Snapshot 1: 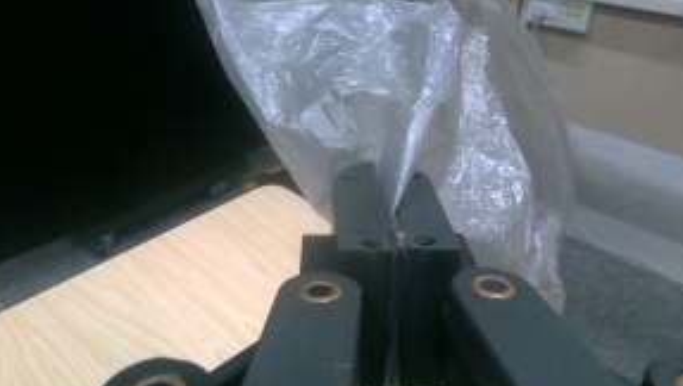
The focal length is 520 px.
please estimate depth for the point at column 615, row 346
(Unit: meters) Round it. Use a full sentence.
The estimated depth of the point at column 615, row 346 from the camera is 1.2 m.
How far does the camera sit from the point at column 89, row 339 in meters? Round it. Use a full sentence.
The depth of the point at column 89, row 339 is 0.4 m.
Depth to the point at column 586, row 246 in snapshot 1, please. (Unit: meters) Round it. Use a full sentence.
The point at column 586, row 246 in snapshot 1 sits 1.6 m from the camera.
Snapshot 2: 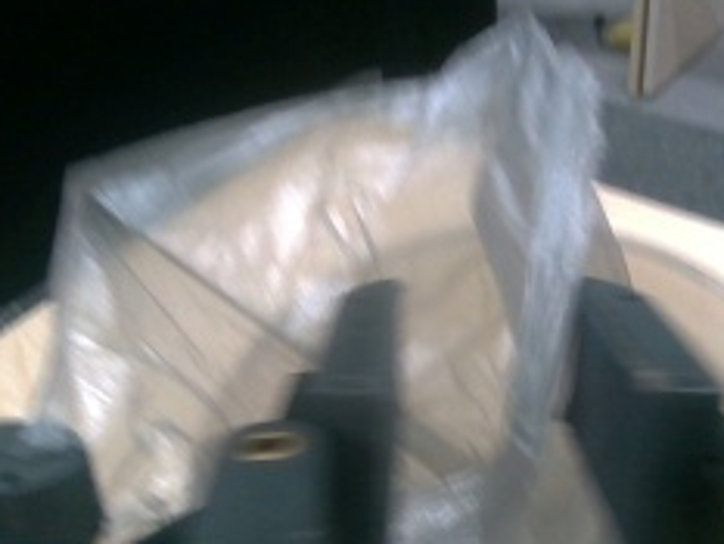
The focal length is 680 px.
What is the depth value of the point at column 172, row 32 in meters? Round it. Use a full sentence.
The camera sees the point at column 172, row 32 at a depth of 1.2 m.
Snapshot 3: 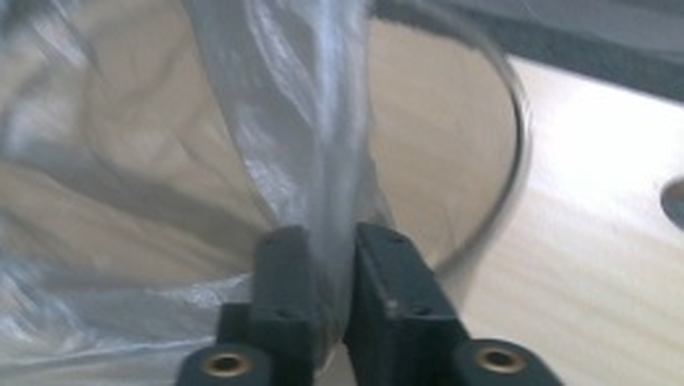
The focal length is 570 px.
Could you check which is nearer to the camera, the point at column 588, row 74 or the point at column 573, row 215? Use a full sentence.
Depth-wise, of the point at column 588, row 74 and the point at column 573, row 215, the nearer is the point at column 573, row 215.
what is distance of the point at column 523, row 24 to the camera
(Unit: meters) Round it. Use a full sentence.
The camera sees the point at column 523, row 24 at a depth of 1.6 m.
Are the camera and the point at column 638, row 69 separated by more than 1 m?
Yep.
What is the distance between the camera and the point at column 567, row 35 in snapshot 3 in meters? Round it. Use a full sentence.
The depth of the point at column 567, row 35 in snapshot 3 is 1.6 m.
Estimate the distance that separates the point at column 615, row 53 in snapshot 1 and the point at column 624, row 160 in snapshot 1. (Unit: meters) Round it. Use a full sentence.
The 3D distance between the point at column 615, row 53 in snapshot 1 and the point at column 624, row 160 in snapshot 1 comes to 0.8 m.
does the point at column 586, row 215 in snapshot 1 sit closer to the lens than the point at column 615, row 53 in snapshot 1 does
Nope.
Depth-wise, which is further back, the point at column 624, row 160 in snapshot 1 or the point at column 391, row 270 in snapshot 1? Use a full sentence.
Between the point at column 624, row 160 in snapshot 1 and the point at column 391, row 270 in snapshot 1, the object deeper in the scene is the point at column 624, row 160 in snapshot 1.
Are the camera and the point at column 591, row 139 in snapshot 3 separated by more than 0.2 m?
Yep.
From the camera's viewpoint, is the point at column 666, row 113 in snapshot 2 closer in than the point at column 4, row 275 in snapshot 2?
Nope.
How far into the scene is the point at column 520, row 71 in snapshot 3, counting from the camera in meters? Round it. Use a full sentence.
The distance from the camera to the point at column 520, row 71 in snapshot 3 is 0.4 m.
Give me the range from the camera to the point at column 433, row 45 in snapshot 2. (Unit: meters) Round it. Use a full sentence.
The distance between the lens and the point at column 433, row 45 in snapshot 2 is 1.8 m.
